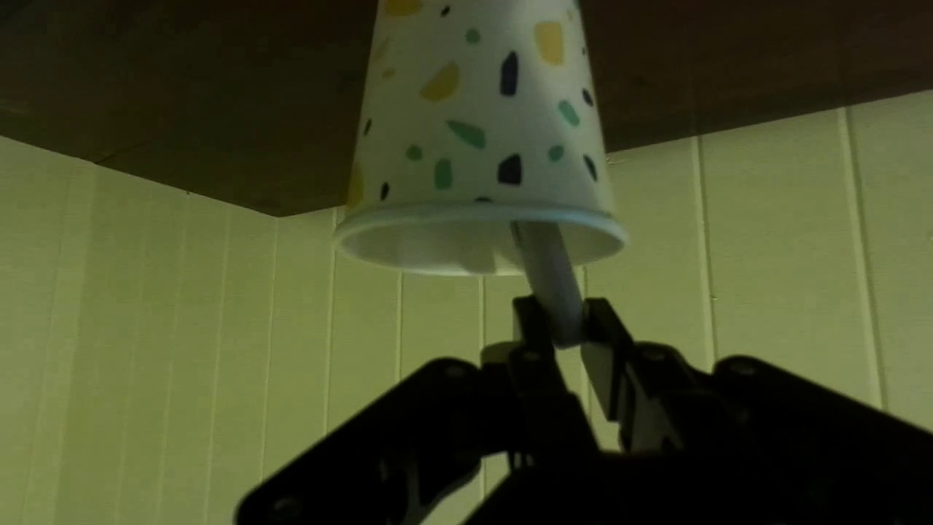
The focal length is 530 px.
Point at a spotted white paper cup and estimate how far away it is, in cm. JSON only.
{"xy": [474, 109], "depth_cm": 13.8}
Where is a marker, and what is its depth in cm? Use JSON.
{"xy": [548, 273], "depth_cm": 16.1}
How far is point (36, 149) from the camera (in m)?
0.745
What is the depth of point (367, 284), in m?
0.497
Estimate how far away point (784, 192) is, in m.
0.334
